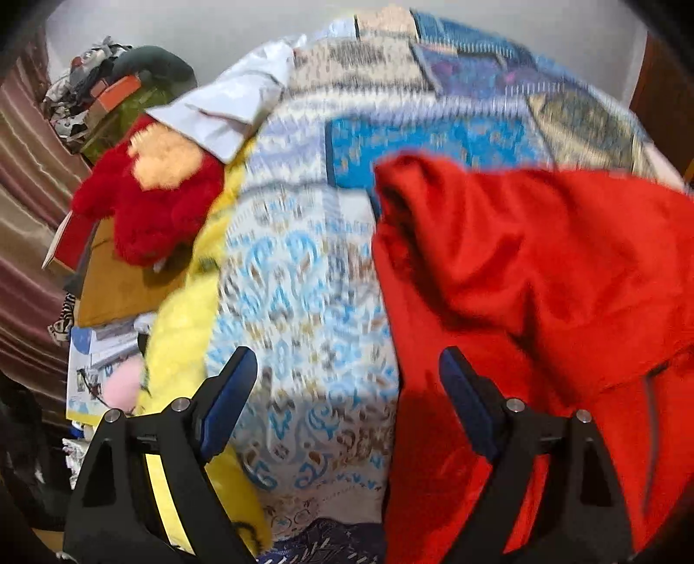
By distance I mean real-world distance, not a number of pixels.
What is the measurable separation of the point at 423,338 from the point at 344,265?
2.60 inches

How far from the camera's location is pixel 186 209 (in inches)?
10.65

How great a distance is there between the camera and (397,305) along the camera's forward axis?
15.4cm

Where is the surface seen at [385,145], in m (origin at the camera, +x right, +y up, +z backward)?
(0.042, 0.145, -0.260)

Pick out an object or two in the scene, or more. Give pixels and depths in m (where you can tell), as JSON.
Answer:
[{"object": "patchwork bedspread", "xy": [304, 295], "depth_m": 0.155}, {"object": "white cloth", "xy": [226, 109], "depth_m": 0.322}, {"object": "red garment", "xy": [542, 269]}, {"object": "red plush toy", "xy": [152, 204], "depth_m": 0.248}]

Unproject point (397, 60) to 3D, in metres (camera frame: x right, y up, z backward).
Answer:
(0.090, 0.392, -0.349)

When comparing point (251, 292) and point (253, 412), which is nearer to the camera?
point (253, 412)

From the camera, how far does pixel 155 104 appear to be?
33.00 inches

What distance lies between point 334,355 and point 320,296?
0.118 feet

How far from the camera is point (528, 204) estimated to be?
17.2 cm

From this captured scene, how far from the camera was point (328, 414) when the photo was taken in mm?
126

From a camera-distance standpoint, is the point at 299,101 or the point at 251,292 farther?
the point at 299,101

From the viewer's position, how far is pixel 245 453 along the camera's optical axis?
11.1 cm

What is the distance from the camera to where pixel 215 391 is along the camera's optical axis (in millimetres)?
74

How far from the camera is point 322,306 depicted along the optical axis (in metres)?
0.152

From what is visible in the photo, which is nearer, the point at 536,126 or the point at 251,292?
the point at 251,292

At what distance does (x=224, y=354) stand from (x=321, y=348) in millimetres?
56

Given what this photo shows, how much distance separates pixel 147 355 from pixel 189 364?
6.1 centimetres
